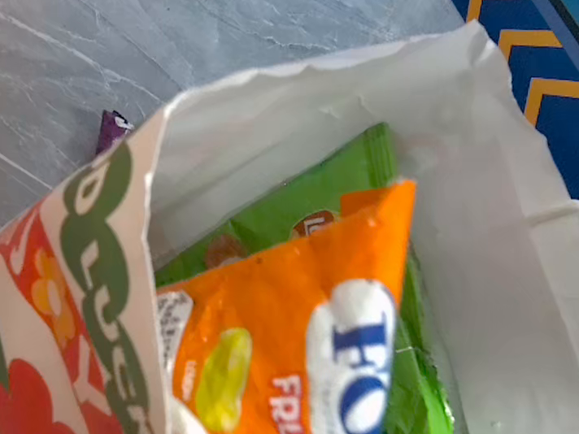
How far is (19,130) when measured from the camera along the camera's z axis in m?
0.405

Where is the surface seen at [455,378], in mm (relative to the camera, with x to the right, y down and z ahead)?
(56, 54, 201)

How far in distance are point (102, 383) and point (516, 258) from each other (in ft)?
0.471

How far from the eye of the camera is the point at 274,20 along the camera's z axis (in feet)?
2.090

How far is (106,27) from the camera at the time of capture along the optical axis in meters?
0.503

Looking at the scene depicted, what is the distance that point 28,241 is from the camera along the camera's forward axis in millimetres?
120

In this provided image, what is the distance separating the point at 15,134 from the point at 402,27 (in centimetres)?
52.6

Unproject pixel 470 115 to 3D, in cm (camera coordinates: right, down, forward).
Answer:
(5.8, -3.1, 20.5)

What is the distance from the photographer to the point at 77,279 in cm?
10.4

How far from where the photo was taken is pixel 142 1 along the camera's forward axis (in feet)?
1.791

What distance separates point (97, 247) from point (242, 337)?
0.032m

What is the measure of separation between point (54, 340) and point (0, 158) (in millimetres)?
325

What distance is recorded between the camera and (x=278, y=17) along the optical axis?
0.645 metres

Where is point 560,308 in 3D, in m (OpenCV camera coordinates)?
(0.081, 0.028, 0.185)

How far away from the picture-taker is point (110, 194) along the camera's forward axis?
0.330 ft

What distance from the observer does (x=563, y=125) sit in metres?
0.850
